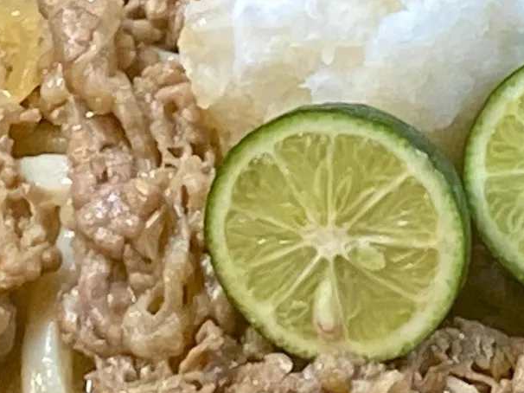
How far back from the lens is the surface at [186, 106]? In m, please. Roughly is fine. It's 0.33 m away.
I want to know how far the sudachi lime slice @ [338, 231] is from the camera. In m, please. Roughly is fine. Around 0.31 m.
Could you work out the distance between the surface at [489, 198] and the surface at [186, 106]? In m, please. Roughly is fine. Straight line: 0.05 m.
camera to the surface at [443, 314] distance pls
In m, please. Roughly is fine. Depth: 0.32 m.
